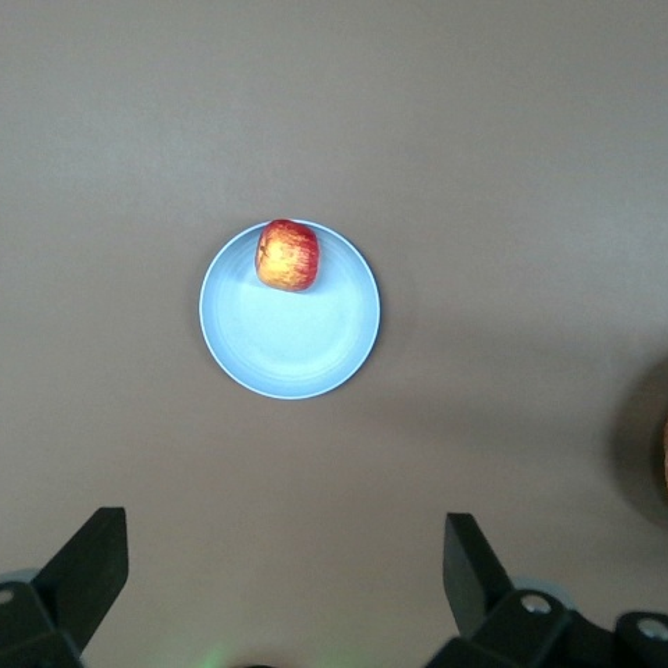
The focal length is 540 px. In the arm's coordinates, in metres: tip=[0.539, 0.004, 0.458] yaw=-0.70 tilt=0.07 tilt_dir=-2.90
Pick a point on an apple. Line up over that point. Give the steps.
Apple: at (285, 258)
Going straight down, the gripper lands at: (327, 337)
Gap right in the image ≈ -0.040 m
Gap up in the image ≈ 0.091 m
Image right, in the arm's axes = (cos(yaw), sin(yaw)) = (cos(-0.70), sin(-0.70)) = (0.765, -0.644)
Image up, in the arm's axes = (-sin(yaw), cos(yaw)) = (0.644, 0.765)
Move = gap right · image right + gap up · image up = -0.040 · (0.765, -0.644) + 0.091 · (0.644, 0.765) = (0.028, 0.095) m
Goal = tip + move = (0.539, 0.004) + (0.028, 0.095) = (0.567, 0.099) m
Length of the move = √(0.028² + 0.095²) = 0.099 m
Lined up to begin with (within 0.02 m)? 0.099 ≥ 0.02, so no
